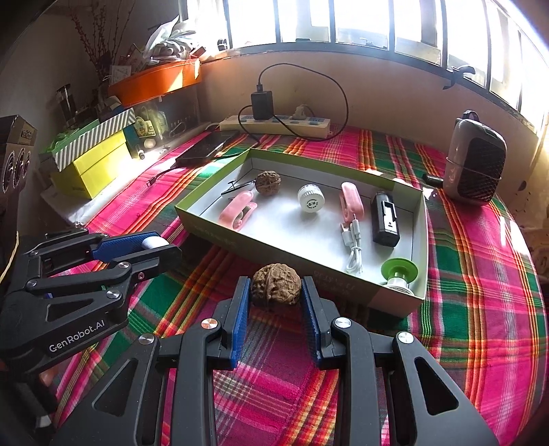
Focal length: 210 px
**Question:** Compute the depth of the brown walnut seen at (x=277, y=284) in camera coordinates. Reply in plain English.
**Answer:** In this image, the depth of the brown walnut seen at (x=277, y=284) is roughly 106 mm.

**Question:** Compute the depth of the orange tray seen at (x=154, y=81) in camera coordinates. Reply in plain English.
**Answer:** In this image, the depth of the orange tray seen at (x=154, y=81) is roughly 339 mm.

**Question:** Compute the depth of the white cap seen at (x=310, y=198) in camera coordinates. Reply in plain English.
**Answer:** In this image, the depth of the white cap seen at (x=310, y=198) is roughly 219 mm.

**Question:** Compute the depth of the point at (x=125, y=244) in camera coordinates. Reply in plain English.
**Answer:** In this image, the depth of the point at (x=125, y=244) is roughly 130 mm.

